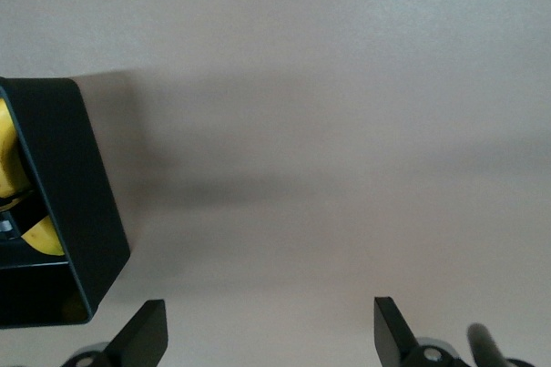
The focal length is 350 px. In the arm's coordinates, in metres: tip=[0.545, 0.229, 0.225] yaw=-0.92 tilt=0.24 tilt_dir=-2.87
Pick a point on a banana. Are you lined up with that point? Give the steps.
Banana: pixel (41, 237)
Going straight down, the gripper lands at: (300, 160)
Error right in the image ≈ -0.254 m
Error up in the image ≈ -0.059 m
Image right, in the arm's axes = (cos(yaw), sin(yaw)) = (cos(-0.92), sin(-0.92)) = (0.606, -0.796)
Image up, in the arm's axes = (-sin(yaw), cos(yaw)) = (0.796, 0.606)
Move = error right * image right + error up * image up = -0.254 * (0.606, -0.796) + (-0.059) * (0.796, 0.606) = (-0.201, 0.166) m
Goal = tip + move = (0.545, 0.229) + (-0.201, 0.166) = (0.344, 0.395) m
Distance to move = sqrt((-0.201)^2 + 0.166^2) = 0.261 m
Lined up (within 0.02 m)? 0.261 >= 0.02, so no
